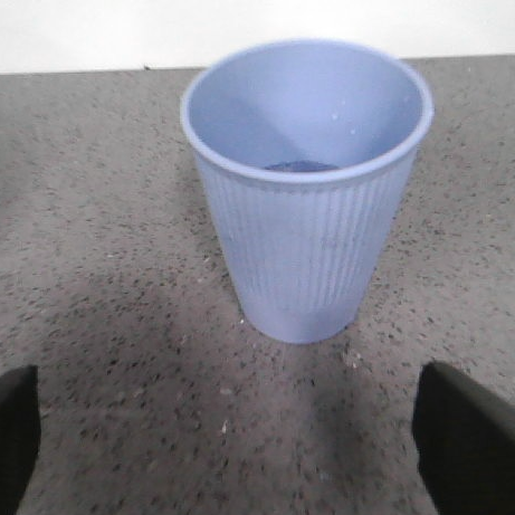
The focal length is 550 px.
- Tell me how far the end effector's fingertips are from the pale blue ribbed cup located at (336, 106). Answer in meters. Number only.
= 0.127
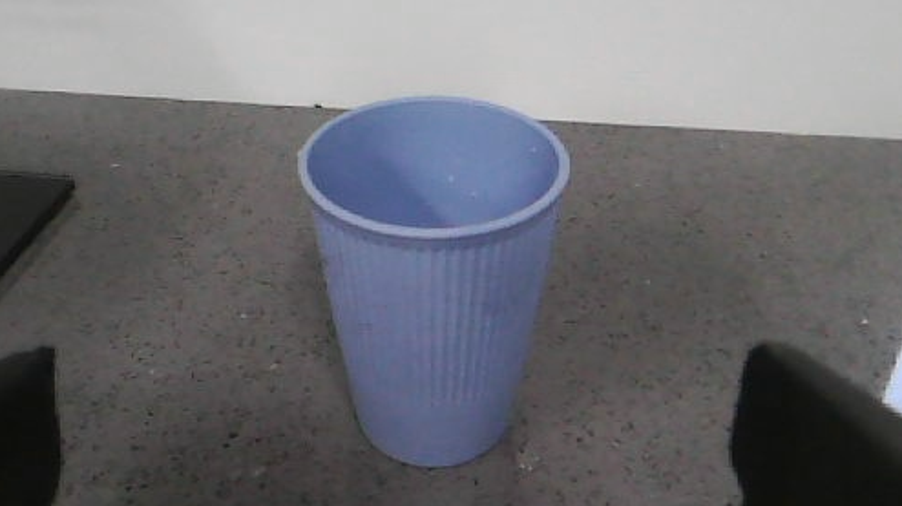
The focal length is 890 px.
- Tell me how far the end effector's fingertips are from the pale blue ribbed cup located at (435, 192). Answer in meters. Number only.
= 0.203
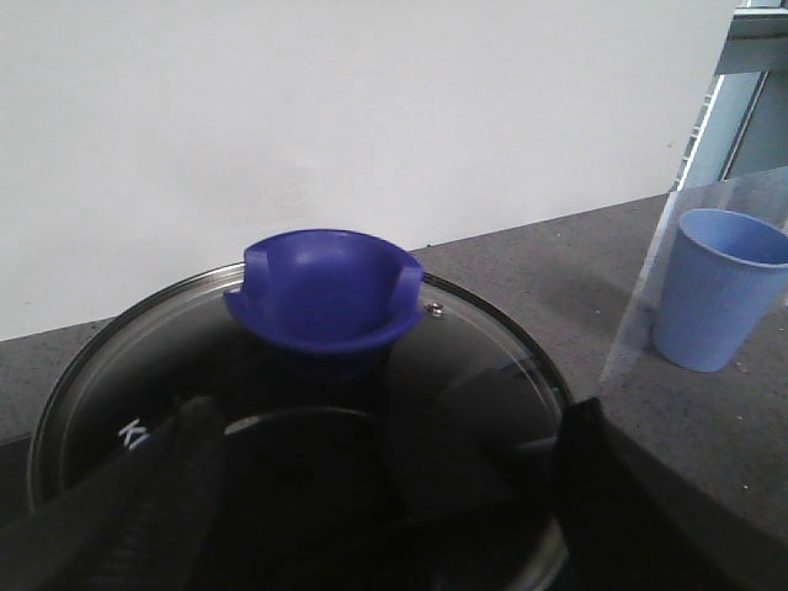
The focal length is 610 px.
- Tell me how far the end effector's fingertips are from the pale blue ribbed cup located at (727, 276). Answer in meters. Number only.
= 0.360
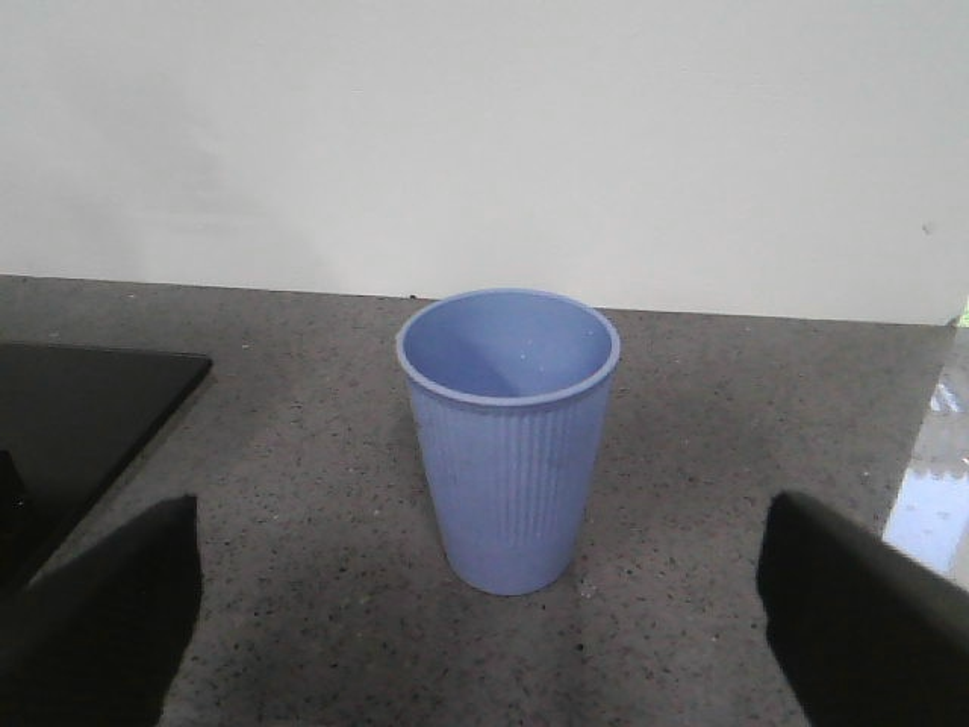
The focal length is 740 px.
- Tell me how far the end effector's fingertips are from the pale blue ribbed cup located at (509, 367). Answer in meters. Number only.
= 0.203
